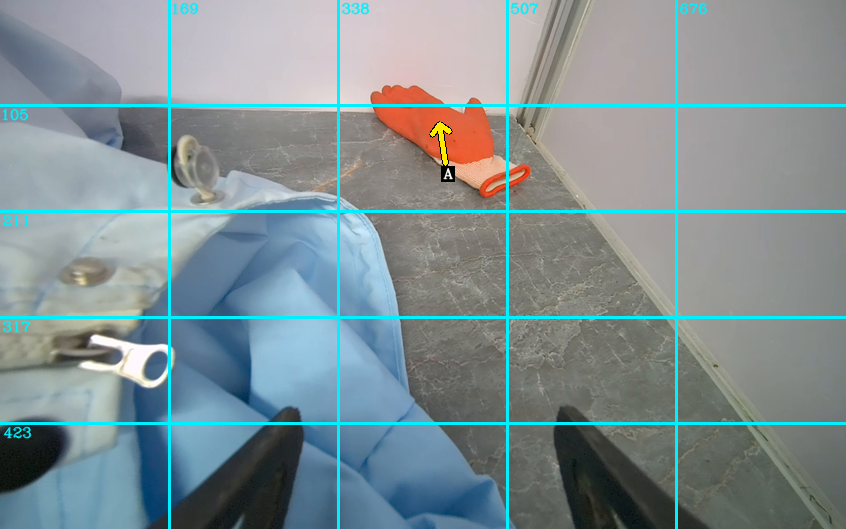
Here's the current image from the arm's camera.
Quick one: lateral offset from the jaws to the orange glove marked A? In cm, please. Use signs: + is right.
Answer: +2
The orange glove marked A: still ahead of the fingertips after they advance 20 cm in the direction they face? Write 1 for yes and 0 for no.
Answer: 1
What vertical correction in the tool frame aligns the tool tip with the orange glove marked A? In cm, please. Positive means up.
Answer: +6
